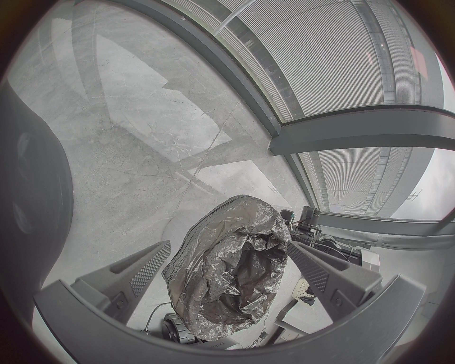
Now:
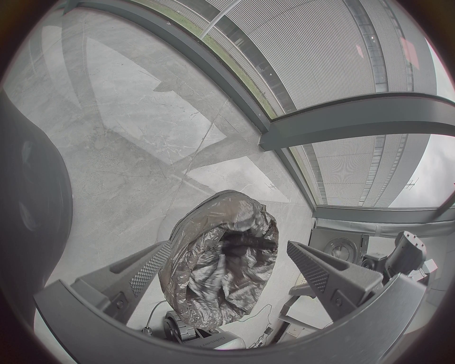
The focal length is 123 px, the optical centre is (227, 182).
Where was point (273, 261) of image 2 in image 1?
[281, 272]
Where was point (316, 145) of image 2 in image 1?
[323, 152]
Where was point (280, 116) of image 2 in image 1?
[291, 121]
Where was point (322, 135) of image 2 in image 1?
[334, 143]
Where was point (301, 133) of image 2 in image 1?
[313, 139]
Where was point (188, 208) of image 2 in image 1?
[194, 211]
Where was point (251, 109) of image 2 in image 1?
[263, 111]
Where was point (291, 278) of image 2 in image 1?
[290, 284]
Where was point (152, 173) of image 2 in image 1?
[160, 173]
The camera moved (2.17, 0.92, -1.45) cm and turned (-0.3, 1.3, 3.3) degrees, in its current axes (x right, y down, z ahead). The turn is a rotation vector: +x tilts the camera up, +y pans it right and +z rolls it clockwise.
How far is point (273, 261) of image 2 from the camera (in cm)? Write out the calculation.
Same point in image 1: (281, 272)
Lens distortion: too large to triangulate
Depth by eye ≈ 23.8 cm
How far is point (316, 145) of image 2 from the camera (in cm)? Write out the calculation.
Same point in image 1: (323, 152)
Lens distortion: too large to triangulate
Depth by eye ≈ 62.5 cm
